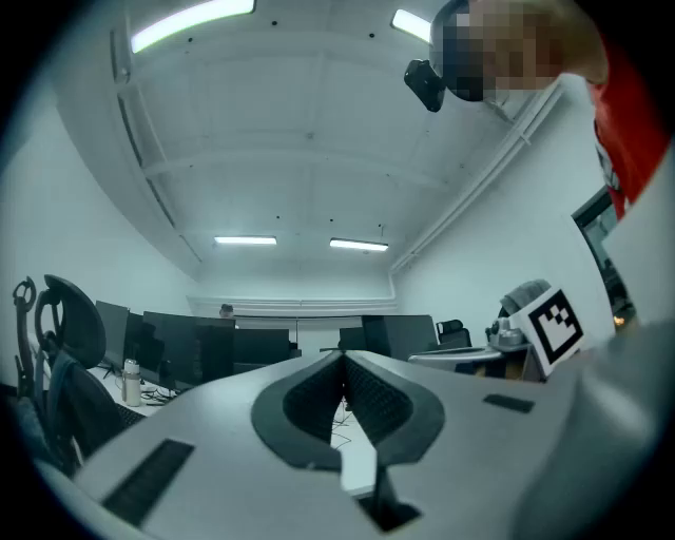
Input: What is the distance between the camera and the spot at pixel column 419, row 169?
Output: 212.5 centimetres
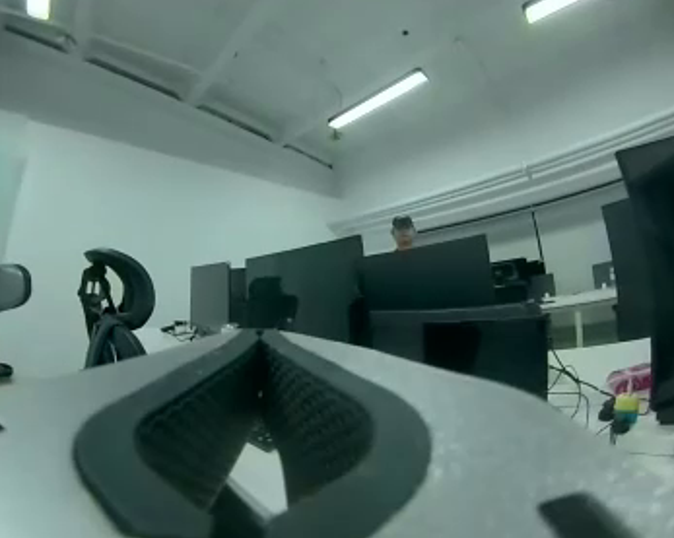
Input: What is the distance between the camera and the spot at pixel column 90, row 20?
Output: 140.0 centimetres
